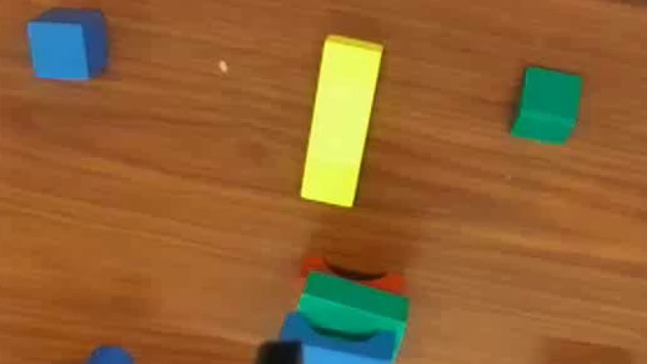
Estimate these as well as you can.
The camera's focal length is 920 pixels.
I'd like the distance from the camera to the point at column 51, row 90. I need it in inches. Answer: roughly 20.6 in
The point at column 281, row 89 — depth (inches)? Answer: roughly 19.7 in
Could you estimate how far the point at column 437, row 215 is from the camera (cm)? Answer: roughly 51.6 cm
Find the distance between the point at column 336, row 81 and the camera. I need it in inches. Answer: roughly 18.8 in
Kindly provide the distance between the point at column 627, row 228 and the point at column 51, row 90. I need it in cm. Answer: roughly 32.7 cm
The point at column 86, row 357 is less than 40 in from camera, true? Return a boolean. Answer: true
